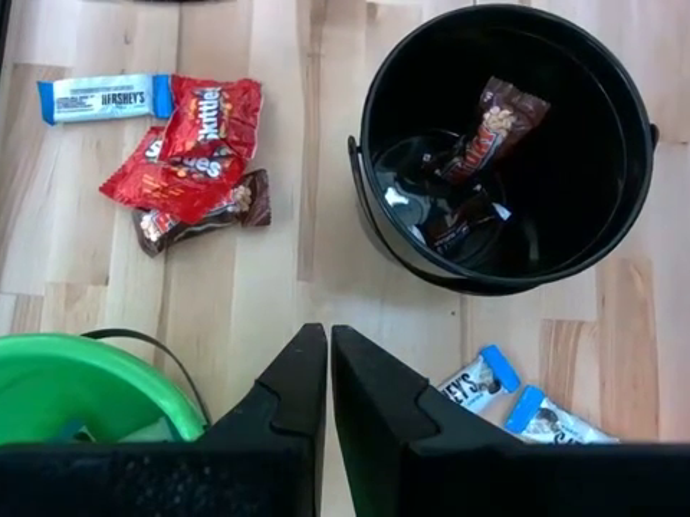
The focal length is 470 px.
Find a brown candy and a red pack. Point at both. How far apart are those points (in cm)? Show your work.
Brown candy: pixel (243, 207), depth ≈ 31.9 cm
Red pack: pixel (212, 129), depth ≈ 31.5 cm
Gap across the image ≈ 5.6 cm
Depth gap = 31.9 - 31.5 = 0.4 cm
Total distance = sqrt(gap across the image^2 + depth gap^2) = sqrt(5.6^2 + 0.4^2) = 5.6 cm
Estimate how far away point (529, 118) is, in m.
0.28
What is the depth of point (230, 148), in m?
0.32
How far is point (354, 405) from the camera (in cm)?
8.2
